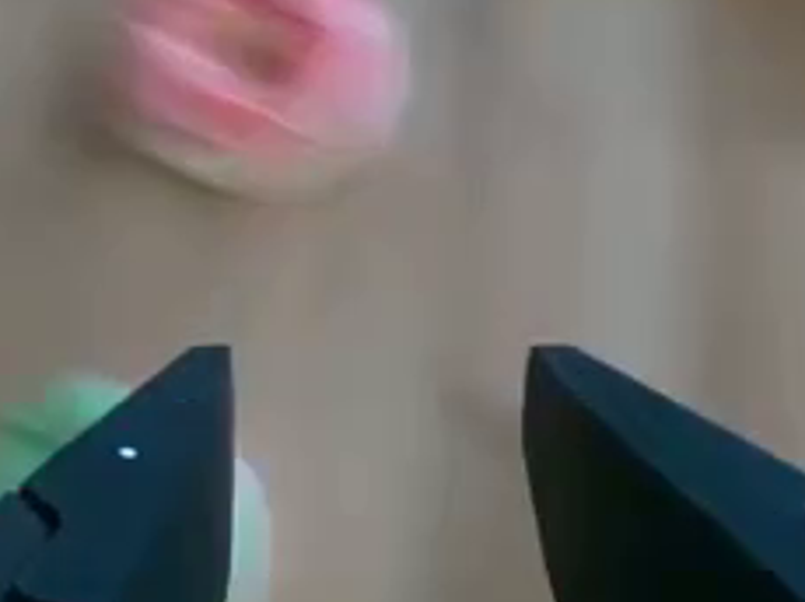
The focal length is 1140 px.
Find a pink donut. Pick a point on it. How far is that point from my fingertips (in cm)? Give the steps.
Where the fingertips would meet: pixel (401, 387), depth ≈ 10.9 cm
Pink donut: pixel (264, 64), depth ≈ 21.0 cm
Ahead = object depth - fingertip depth = 21.0 - 10.9 = 10.1 cm
Right of the fingertips ≈ -1.6 cm
Down from the fingertips ≈ -4.2 cm
Straight-line distance = sqrt(ahead^2 + right^2 + down^2) = sqrt(10.1^2 + (-1.6)^2 + (-4.2)^2) = 11.1 cm
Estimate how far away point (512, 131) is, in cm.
21.5
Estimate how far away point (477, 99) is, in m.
0.218
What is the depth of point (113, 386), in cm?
20.7
